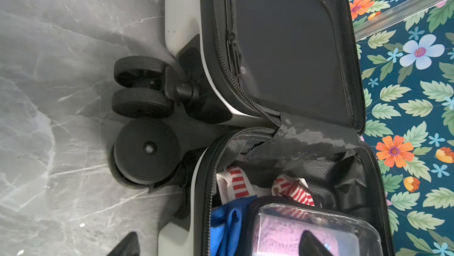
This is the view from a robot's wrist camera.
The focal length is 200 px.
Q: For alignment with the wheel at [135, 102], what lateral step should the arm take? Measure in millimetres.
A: 75 millimeters left.
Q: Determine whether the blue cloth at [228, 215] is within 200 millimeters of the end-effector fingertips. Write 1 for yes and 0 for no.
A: 1
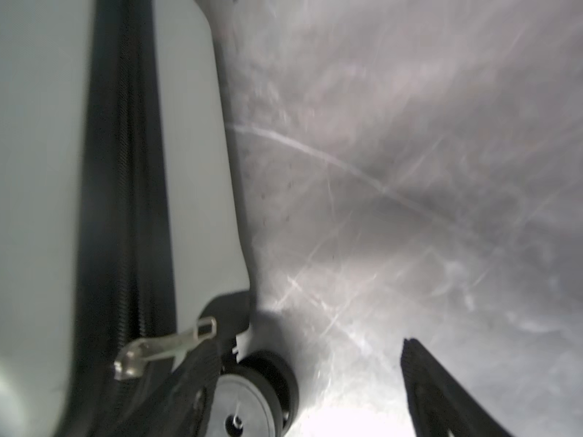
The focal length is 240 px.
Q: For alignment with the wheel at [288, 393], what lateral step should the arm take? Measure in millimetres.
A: 12 millimeters left.
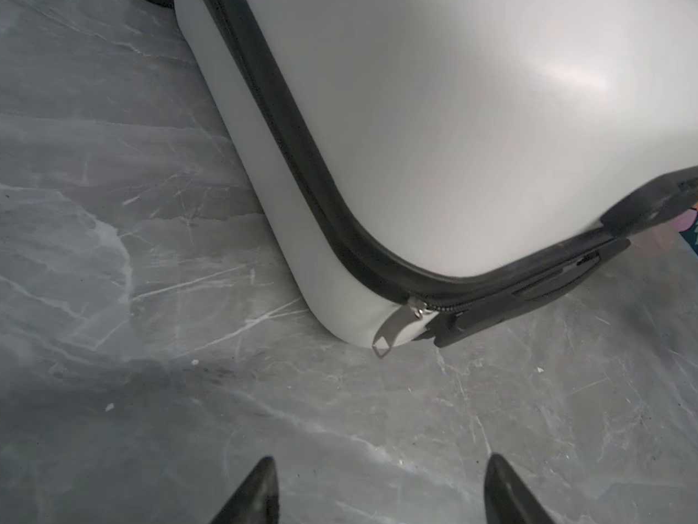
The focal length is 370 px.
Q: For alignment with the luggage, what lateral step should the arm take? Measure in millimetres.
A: 25 millimeters right.
